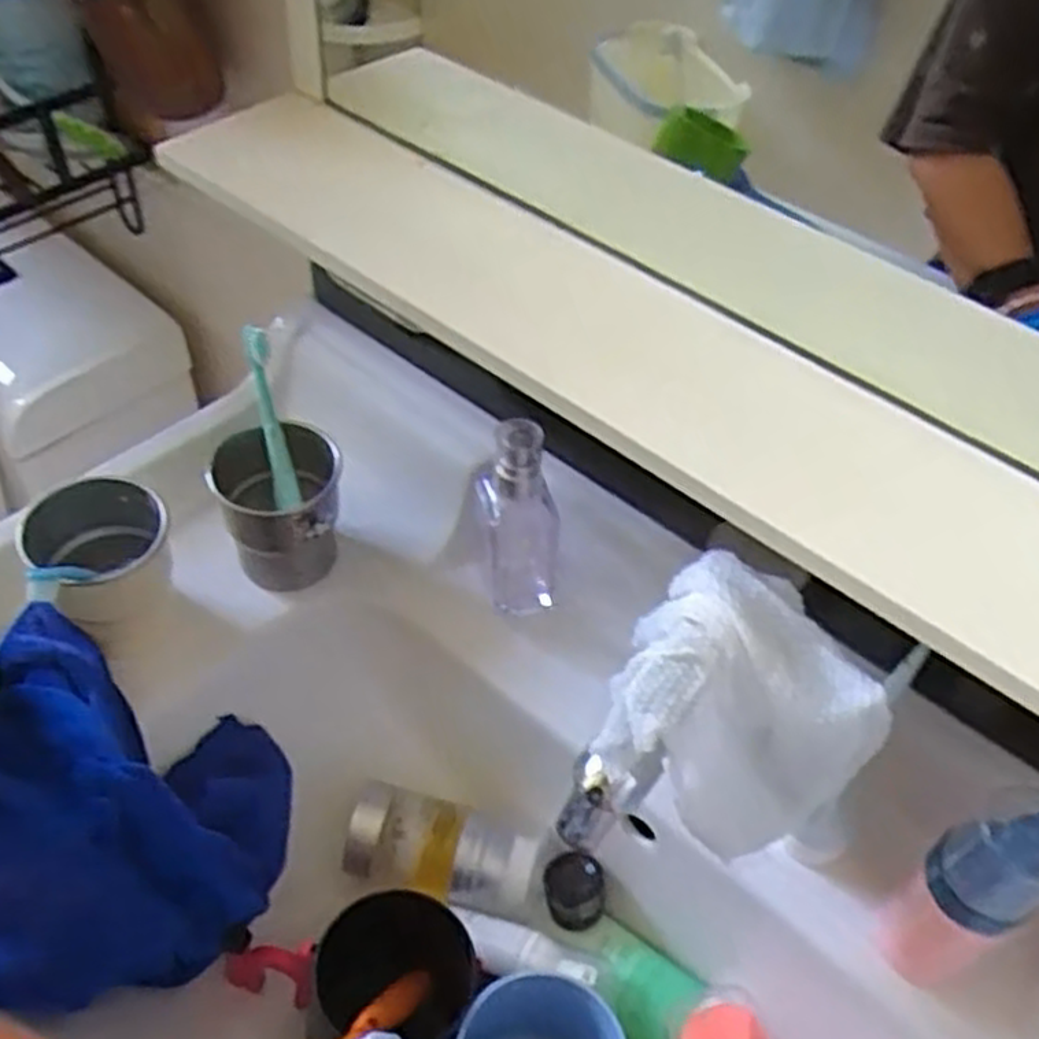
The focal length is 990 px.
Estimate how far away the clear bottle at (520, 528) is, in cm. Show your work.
Endpoints: (499, 422), (534, 613)
Physical size ~ 11.7 cm
Size in pixels = sqrt((534 - 499)**2 + (613 - 422)**2) = 194 px
Depth = focal length * physical size / size in pixels = 990 * 11.7 / 194 = 59.7 cm
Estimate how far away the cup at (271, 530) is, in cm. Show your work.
Endpoints: (283, 421), (283, 592)
Physical size ~ 10.8 cm
Size in pixels = 592 - 421 = 171 px
Depth = focal length * physical size / size in pixels = 990 * 10.8 / 171 = 62.5 cm
